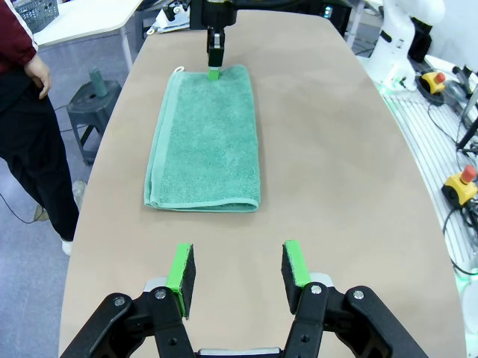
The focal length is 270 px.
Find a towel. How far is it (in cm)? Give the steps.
Location: (205, 142)
Edge pixels: (153, 138), (258, 138)
Size in the image = 258 - 153 = 105 px
Real size ≈ 18.0 cm
Distance from the camera = focal length * real size / size in the image = 270 * 18.0 / 105 = 46.3 cm
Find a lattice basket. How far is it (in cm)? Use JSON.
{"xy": [36, 11], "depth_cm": 76.0}
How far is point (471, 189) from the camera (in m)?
0.51
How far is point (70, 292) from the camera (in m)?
0.30
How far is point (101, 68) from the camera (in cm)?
209.3
